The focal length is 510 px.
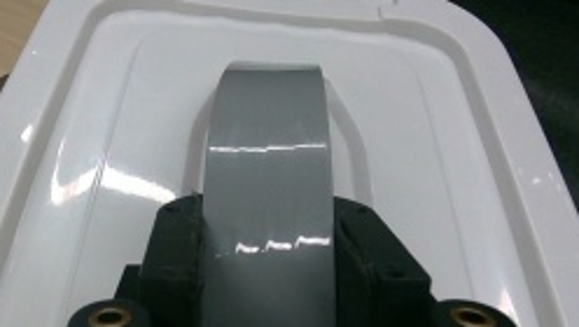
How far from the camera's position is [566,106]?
1.641m

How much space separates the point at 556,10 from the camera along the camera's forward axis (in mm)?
1981

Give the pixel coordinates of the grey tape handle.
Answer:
(269, 143)

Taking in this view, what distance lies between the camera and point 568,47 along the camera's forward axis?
6.045 ft

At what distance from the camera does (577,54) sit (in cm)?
182.6

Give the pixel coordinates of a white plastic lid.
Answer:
[99,134]

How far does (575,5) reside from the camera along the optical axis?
202.5cm
